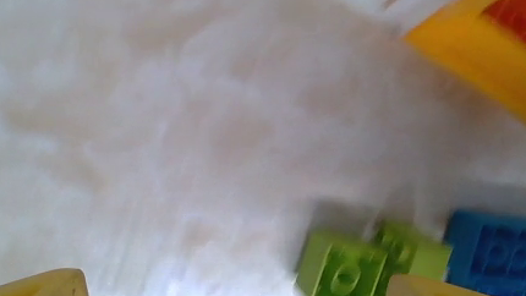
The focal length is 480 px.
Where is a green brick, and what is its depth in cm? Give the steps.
Pixel: (341, 268)
Opposite edges: (300, 261), (375, 286)
Apparent size = √((375 - 300)² + (286 - 261)²) = 79 px
True size ≈ 3.7 cm
Depth = focal length × true size / apparent size = 480 × 3.7 / 79 = 22.5 cm
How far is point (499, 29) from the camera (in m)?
0.194
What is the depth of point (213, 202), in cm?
22.6
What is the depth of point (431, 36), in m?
0.196
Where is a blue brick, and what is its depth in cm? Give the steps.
Pixel: (502, 250)
Opposite edges: (503, 283), (513, 217)
Apparent size = √((513 - 503)² + (283 - 217)²) = 67 px
True size ≈ 3.5 cm
Depth = focal length × true size / apparent size = 480 × 3.5 / 67 = 25.1 cm
